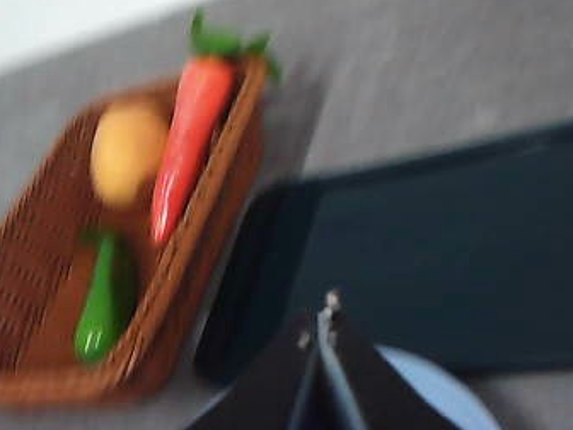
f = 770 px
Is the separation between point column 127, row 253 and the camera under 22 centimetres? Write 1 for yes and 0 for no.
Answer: 0
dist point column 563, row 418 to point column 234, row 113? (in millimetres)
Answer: 289 millimetres
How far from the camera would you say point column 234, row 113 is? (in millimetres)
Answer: 519 millimetres
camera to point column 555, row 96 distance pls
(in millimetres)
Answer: 467 millimetres
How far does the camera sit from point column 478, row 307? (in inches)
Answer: 15.2 inches
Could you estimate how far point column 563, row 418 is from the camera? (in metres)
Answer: 0.330 metres
